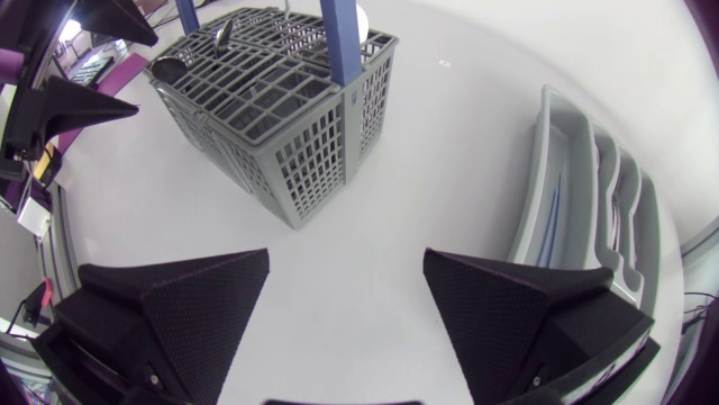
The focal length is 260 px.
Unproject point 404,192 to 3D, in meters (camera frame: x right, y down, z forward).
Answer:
(0.053, 0.003, 0.242)

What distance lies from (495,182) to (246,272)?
260 mm

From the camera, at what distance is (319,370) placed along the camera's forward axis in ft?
0.535

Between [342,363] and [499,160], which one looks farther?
[499,160]

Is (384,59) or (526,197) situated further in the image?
(526,197)

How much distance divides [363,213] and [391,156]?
71 mm

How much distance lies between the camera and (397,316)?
185 mm

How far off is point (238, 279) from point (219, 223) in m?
0.178

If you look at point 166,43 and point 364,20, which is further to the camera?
point 166,43

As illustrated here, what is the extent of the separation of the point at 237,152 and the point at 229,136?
0.026m

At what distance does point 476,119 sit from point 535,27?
387mm

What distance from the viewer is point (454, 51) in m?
0.389

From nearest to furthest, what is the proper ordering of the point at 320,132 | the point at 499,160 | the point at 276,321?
the point at 320,132 < the point at 276,321 < the point at 499,160

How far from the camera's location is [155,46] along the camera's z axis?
1.602 feet

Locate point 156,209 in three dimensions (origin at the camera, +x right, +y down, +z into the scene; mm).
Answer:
(-222, 23, 233)

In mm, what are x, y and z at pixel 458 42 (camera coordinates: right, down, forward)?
(216, -291, 411)

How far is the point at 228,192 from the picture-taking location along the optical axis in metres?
0.244

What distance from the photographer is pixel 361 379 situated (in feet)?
0.521

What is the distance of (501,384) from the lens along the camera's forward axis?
1.70 inches

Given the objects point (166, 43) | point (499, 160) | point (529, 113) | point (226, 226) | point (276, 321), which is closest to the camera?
point (276, 321)

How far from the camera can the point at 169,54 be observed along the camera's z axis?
0.186 metres

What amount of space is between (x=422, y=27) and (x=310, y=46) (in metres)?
0.398

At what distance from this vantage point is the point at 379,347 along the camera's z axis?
0.567 ft
